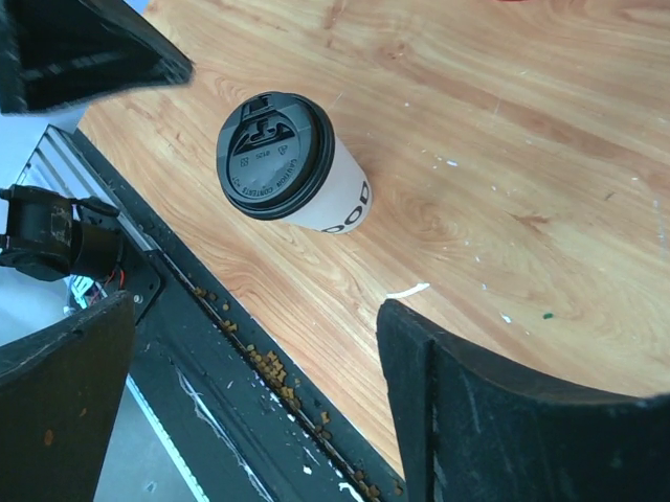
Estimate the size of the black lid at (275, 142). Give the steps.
Physical span ≈ 8.5 cm
Endpoints: (275, 92), (275, 219)
Apparent span = 219 - 92 = 127 px
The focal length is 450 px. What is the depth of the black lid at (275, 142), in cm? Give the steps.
Distance = focal length * physical span / apparent span = 450 * 8.5 / 127 = 30.1 cm
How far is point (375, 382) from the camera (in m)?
0.352
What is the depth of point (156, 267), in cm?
51.5
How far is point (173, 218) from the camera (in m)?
0.520
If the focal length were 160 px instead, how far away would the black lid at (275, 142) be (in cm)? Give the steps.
Distance = focal length * physical span / apparent span = 160 * 8.5 / 127 = 10.7 cm
